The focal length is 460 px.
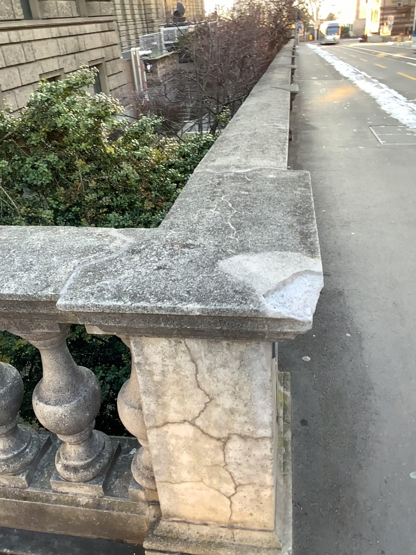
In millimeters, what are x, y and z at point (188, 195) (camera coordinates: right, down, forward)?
(-58, -239, 1437)

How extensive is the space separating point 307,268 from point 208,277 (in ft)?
0.71

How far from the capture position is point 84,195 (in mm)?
2723

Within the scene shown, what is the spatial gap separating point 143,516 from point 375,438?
0.99 metres

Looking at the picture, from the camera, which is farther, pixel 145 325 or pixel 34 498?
pixel 34 498

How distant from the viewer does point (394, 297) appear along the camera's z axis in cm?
286

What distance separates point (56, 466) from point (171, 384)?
0.66m

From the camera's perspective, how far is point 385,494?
166 cm

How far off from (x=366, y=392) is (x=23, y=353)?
1.78 m

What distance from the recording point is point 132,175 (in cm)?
269

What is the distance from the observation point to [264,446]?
3.98 ft

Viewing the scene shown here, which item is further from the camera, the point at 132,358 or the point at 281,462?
the point at 281,462

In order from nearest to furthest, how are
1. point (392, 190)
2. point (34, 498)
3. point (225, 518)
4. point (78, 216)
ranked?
point (225, 518) < point (34, 498) < point (78, 216) < point (392, 190)

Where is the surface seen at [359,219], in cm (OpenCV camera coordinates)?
(136, -47, 408)

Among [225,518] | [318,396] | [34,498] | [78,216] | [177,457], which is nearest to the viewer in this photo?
[177,457]

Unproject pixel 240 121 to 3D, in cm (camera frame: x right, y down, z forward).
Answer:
(19, -85, 261)

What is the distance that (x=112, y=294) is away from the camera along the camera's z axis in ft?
3.08

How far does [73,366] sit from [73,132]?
156 centimetres

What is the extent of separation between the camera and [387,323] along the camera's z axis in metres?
2.62

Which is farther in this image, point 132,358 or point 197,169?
point 197,169

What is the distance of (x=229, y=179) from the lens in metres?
1.52

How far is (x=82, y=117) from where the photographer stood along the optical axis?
2.43 meters

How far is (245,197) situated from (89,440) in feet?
3.05
